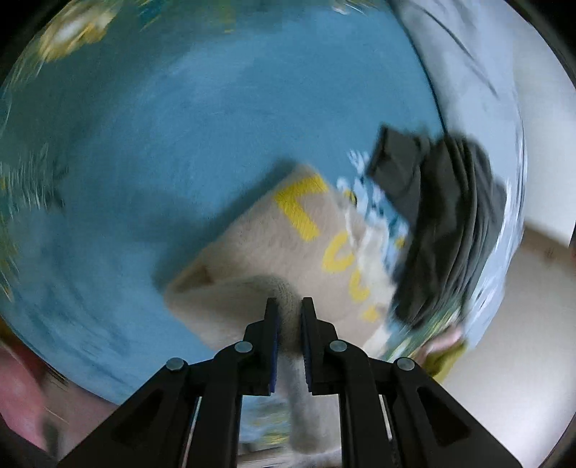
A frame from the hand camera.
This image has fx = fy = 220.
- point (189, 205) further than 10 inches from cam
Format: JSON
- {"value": false}
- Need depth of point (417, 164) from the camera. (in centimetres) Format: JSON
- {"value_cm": 26.3}
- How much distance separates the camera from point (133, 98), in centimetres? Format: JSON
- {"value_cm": 13.4}
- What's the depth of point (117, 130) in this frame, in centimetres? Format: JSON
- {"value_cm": 14.0}
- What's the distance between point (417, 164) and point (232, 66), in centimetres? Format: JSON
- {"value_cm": 27.0}
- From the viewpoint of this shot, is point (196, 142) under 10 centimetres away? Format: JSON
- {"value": false}
